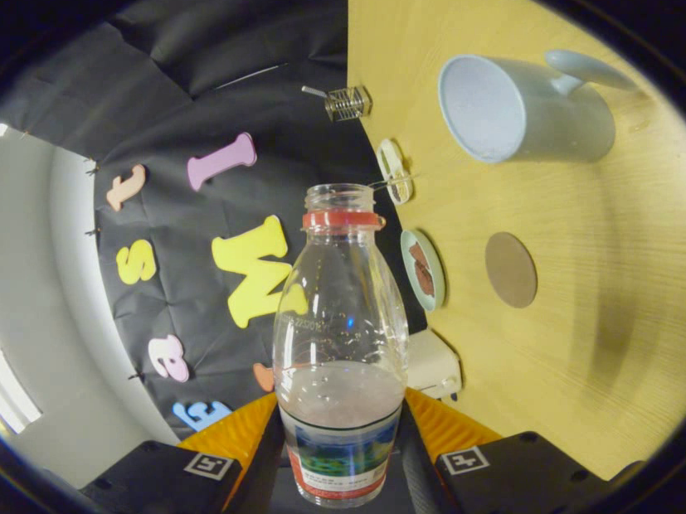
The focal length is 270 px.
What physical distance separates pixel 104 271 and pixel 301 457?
1458 mm

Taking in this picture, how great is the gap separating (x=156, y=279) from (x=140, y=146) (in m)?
0.740

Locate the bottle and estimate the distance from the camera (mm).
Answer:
(340, 347), 92 mm

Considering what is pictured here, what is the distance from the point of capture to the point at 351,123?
2.727 feet

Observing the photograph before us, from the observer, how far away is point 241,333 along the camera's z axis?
89.3 cm

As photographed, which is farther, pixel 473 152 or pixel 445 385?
pixel 445 385

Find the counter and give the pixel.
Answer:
(627,347)

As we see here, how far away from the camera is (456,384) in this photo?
504 mm

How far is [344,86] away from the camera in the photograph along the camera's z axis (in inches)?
32.36

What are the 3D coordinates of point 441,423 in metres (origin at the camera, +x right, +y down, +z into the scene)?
(0.042, 0.077, 0.087)

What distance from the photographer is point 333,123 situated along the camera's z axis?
0.839 meters

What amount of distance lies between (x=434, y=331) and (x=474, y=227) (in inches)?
20.55

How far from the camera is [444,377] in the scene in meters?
0.498

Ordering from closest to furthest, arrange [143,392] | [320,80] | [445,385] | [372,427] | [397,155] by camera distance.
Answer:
1. [372,427]
2. [445,385]
3. [397,155]
4. [320,80]
5. [143,392]

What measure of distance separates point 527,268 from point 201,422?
1422 millimetres

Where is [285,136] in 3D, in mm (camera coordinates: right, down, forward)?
(-194, -488, 851)

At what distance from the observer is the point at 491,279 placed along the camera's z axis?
34.2 cm

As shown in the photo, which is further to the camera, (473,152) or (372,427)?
(473,152)

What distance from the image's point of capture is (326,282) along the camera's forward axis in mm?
96
